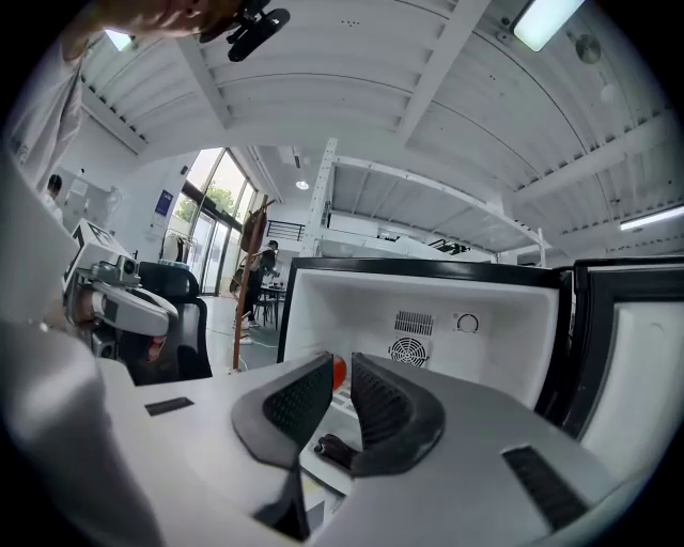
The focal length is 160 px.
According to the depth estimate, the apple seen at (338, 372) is 0.284 m from the camera.
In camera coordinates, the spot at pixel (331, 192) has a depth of 1.030 m.
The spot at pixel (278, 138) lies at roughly 1.341 m from the camera.
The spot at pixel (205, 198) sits 3.192 m from the camera.
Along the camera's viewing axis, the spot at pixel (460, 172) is 1.391 m out.
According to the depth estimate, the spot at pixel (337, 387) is 0.284 m from the camera.
